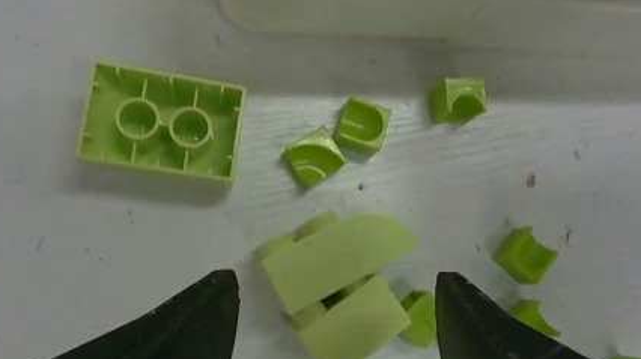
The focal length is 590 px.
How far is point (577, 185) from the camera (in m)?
0.24
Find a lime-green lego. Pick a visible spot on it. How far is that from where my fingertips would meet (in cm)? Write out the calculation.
Where the fingertips would meet: pixel (344, 284), depth ≈ 14.9 cm
Lime-green lego: pixel (148, 120), depth ≈ 18.8 cm
Ahead = object depth − fingertip depth = 18.8 − 14.9 = 3.9 cm
Right of the fingertips ≈ -6.5 cm
Down from the fingertips ≈ -4.8 cm
Total distance = √(ahead² + right² + down²) = √(3.9² + (-6.5)² + (-4.8)²) = 9.0 cm
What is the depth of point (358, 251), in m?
0.18
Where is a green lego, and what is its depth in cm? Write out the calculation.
Position in the image: (459, 99)
Edge pixels: (431, 100), (486, 100)
Size in the image = 486 − 431 = 55 px
Actual size ≈ 2.1 cm
Distance = focal length × actual size ÷ size in the image = 590 × 2.1 ÷ 55 = 22.5 cm
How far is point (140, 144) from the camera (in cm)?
18.4
